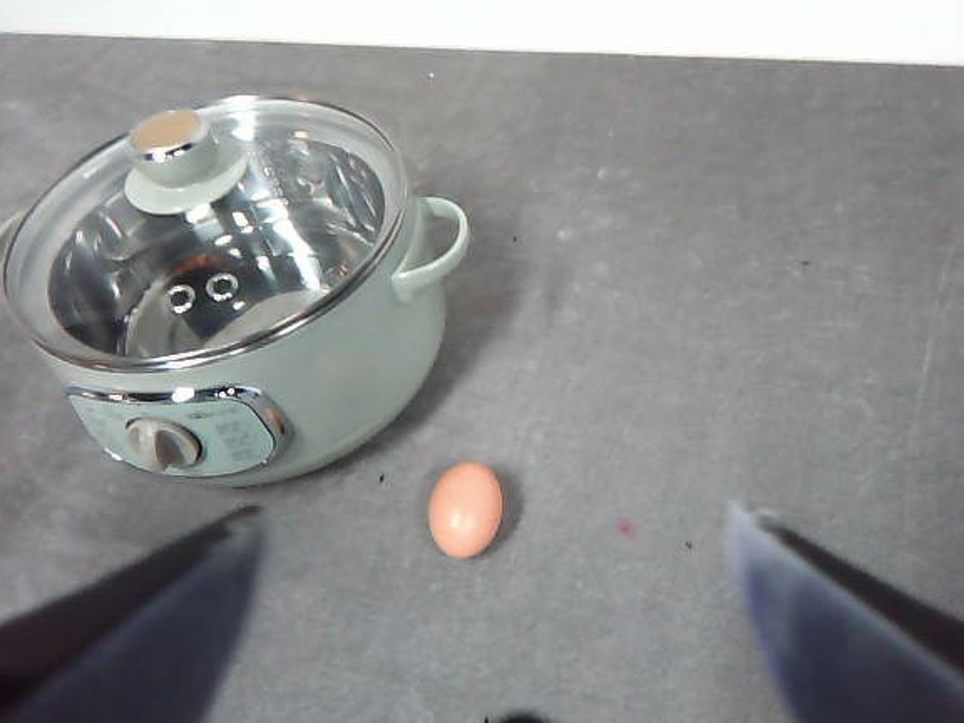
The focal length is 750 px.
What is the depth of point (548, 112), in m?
0.713
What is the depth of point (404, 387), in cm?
48.3
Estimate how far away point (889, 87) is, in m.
0.678
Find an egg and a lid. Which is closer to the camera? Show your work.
Egg: pixel (469, 497), depth ≈ 43.1 cm
Lid: pixel (211, 230), depth ≈ 51.0 cm
Depths: 43.1 < 51.0
Answer: egg
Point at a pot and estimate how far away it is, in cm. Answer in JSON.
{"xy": [223, 283], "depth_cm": 53.9}
